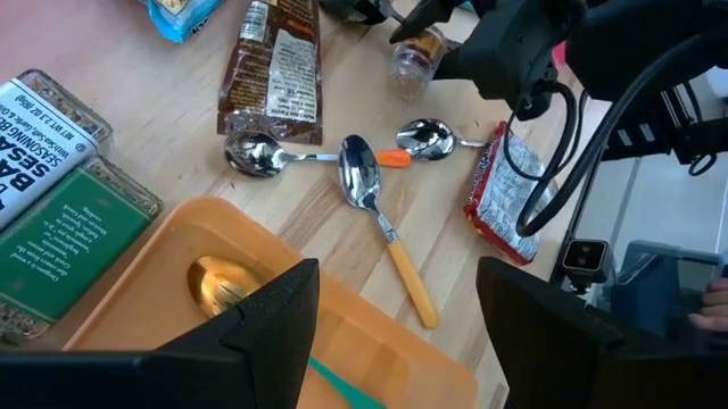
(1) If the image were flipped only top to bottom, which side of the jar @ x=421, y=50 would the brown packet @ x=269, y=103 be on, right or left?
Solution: Left
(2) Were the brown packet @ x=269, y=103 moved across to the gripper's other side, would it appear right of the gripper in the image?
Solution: Yes
